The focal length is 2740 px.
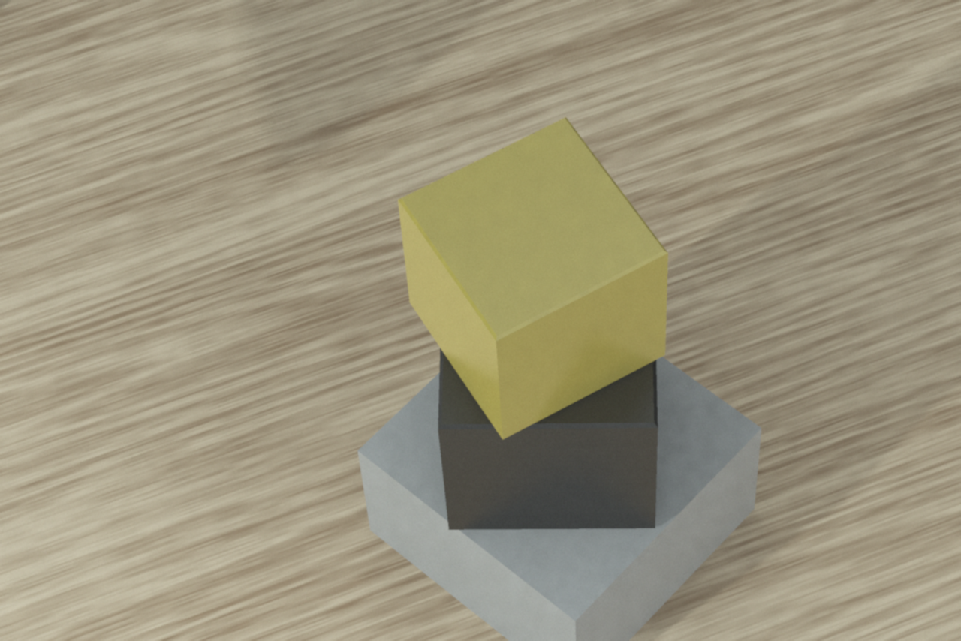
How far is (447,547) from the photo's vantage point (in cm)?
58.5

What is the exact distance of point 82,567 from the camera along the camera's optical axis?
0.611 meters

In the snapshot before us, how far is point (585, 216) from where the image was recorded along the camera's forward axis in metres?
0.516

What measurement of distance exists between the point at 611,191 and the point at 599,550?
0.287 ft

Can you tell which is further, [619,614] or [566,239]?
[619,614]

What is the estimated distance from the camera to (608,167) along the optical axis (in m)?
0.665

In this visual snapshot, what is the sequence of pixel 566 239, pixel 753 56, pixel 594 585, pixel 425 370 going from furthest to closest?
1. pixel 753 56
2. pixel 425 370
3. pixel 594 585
4. pixel 566 239

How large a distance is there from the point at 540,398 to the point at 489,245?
0.112 feet

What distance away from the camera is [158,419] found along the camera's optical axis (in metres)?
0.631

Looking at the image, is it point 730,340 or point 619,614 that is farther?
point 730,340

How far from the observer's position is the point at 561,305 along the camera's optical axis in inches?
19.92

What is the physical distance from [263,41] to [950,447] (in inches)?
7.93

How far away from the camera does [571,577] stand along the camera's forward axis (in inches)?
22.25

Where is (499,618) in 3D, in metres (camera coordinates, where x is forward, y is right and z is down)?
(0.592, 0.004, 0.064)

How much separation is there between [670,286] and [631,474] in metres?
0.103

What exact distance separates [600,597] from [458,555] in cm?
3.6

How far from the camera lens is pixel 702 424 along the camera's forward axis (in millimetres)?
583

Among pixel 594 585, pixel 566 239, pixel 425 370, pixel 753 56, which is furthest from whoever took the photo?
pixel 753 56

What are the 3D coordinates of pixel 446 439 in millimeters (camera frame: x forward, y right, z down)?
(540, -7, 23)

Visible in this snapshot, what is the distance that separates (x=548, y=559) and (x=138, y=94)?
7.27 inches

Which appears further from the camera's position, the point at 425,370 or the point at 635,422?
the point at 425,370

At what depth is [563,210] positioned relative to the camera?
1.696 feet

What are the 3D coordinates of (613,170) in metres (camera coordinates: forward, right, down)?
(0.664, 0.032, -0.036)
